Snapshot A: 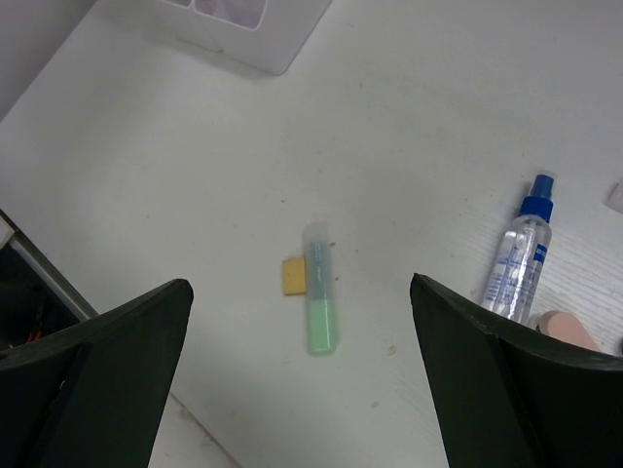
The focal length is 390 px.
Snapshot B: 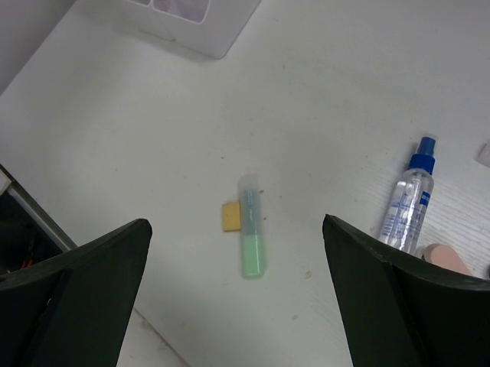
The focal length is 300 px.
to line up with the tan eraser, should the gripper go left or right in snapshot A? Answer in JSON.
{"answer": "right"}
